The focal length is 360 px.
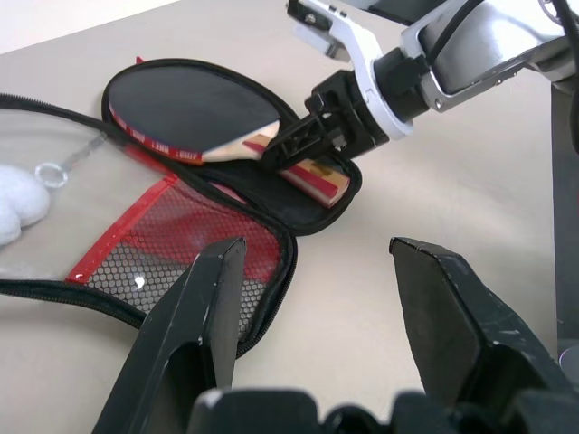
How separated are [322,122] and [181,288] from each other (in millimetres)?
212

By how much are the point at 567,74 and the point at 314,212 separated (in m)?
0.192

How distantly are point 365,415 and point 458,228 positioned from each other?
1.001 feet

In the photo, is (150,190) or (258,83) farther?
(258,83)

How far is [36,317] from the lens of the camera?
0.203m

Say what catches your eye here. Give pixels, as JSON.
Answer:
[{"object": "table tennis paddle", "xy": [194, 113]}]

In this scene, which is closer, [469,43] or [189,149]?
[469,43]

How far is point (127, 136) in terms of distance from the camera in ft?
0.975

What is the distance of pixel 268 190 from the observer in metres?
0.301

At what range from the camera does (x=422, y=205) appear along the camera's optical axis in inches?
13.28

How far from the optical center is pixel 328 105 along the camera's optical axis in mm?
253

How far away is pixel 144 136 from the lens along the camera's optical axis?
295 mm

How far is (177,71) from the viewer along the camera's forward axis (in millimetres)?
376

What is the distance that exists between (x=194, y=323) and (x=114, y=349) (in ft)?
0.551

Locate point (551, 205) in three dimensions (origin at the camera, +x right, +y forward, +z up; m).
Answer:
(0.283, 0.377, 0.014)

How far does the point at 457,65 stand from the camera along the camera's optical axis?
0.214 m

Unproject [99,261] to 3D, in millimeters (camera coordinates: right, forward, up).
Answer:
(-117, 218, -27)

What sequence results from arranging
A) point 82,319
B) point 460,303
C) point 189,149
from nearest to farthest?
point 460,303 → point 82,319 → point 189,149
